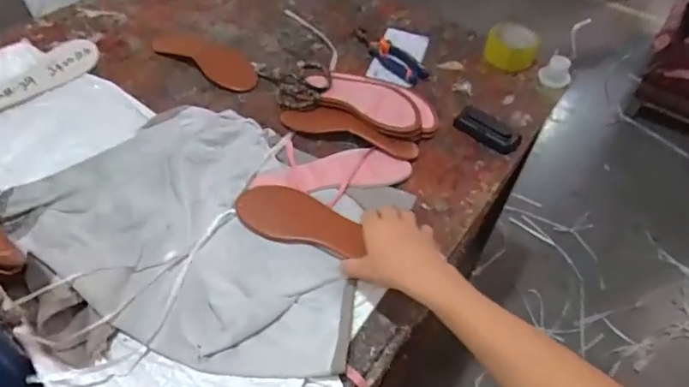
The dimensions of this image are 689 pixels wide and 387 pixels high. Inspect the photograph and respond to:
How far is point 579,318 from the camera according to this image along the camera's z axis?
153.9 cm

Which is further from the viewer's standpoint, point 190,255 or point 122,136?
point 122,136

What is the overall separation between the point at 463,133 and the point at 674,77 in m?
1.975

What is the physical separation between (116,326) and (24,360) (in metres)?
0.095

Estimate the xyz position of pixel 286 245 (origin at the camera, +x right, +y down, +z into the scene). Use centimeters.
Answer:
(-7.5, 6.7, 62.6)

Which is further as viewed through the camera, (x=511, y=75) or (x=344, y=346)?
(x=511, y=75)

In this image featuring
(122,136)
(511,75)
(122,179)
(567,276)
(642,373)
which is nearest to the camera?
(122,179)

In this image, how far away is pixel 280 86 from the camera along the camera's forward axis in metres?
0.856

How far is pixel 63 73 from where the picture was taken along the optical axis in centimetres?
83.5

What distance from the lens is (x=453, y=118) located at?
0.825 meters

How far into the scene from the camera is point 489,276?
158.9 cm

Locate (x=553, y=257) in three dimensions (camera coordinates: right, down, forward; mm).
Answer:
(741, 227, 1720)

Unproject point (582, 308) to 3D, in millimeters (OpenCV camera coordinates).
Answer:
(769, 373, 1565)

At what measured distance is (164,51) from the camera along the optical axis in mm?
914

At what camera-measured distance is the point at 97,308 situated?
0.542 meters

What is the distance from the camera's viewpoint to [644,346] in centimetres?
147.1

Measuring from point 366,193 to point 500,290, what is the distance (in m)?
1.075

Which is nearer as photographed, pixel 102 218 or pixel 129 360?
pixel 129 360

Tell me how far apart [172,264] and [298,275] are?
0.513 ft

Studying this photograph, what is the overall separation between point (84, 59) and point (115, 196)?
13.81 inches

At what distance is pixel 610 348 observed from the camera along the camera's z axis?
1467 millimetres

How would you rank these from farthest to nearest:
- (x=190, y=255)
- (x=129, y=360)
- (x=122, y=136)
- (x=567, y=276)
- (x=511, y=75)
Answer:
(x=567, y=276)
(x=511, y=75)
(x=122, y=136)
(x=190, y=255)
(x=129, y=360)

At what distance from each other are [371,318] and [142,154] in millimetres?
407
